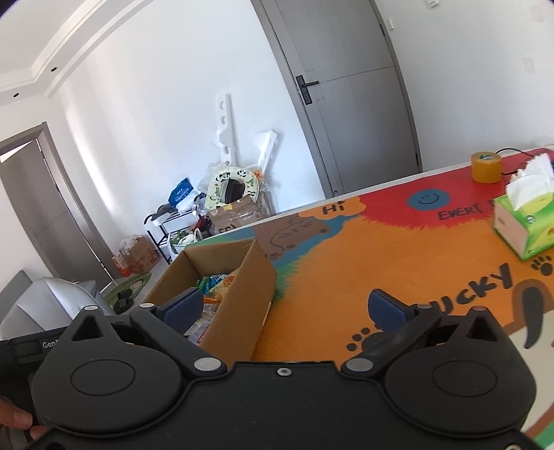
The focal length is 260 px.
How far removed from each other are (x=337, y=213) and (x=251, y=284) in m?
0.31

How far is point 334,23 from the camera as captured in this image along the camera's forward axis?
1.43 metres

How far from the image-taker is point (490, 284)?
258 millimetres

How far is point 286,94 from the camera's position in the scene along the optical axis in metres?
1.74

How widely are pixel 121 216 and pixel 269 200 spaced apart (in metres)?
1.67

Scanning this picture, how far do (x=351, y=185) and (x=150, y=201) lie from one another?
1.86 meters

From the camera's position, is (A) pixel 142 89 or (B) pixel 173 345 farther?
(A) pixel 142 89

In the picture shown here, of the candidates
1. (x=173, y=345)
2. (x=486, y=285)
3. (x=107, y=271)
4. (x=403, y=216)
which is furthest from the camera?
(x=107, y=271)

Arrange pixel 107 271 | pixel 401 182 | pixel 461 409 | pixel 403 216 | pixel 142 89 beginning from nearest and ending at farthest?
pixel 461 409 < pixel 403 216 < pixel 401 182 < pixel 142 89 < pixel 107 271

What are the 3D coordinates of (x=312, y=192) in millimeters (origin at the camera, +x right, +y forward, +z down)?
(228, 2114, -296)

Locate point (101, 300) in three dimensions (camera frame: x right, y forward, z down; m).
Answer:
(-1.195, 1.338, 0.469)

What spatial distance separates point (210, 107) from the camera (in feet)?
5.95

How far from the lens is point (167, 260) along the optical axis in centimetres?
237.5

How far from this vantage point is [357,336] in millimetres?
290

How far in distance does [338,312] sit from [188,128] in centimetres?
201.5

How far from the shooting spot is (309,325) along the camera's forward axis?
1.097 feet

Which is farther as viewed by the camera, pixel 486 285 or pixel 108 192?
pixel 108 192

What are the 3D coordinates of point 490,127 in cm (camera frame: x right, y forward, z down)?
(89.3, 79.4, -43.9)

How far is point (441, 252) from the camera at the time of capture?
347 mm

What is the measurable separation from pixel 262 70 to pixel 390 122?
1.05 m

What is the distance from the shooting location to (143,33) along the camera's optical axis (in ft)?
4.80

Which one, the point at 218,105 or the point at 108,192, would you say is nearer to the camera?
the point at 218,105

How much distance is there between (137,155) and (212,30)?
1286mm
